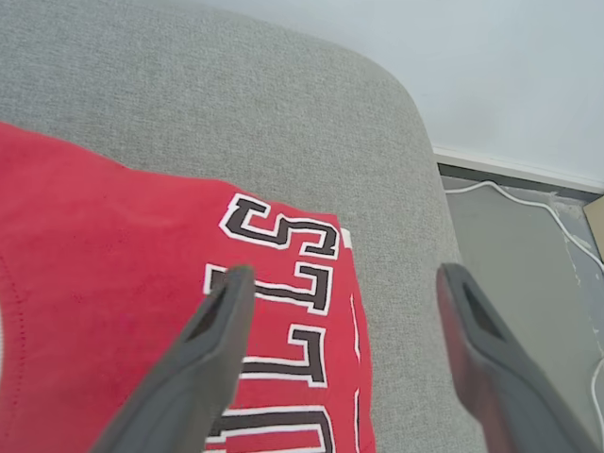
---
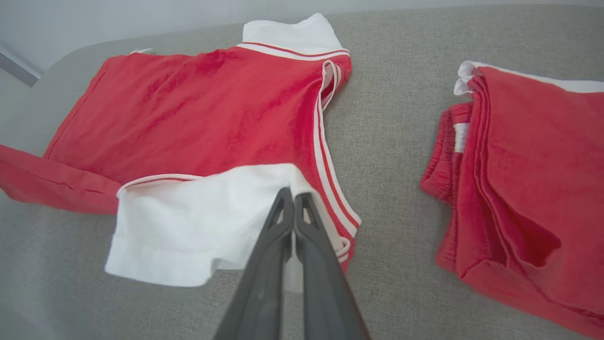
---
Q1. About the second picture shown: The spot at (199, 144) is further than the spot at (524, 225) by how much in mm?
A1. 124 mm

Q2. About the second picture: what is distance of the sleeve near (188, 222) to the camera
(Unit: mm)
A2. 124 mm

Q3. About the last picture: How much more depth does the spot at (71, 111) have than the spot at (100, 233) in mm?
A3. 96 mm

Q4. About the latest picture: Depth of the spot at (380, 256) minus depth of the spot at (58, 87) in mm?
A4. -241 mm

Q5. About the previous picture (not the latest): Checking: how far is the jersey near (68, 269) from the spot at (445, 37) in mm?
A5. 494 mm

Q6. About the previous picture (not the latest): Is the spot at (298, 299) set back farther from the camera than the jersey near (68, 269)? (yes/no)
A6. yes

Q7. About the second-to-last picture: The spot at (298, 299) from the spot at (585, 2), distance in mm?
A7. 512 mm

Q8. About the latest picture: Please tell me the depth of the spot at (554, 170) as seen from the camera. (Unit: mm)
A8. 134 mm

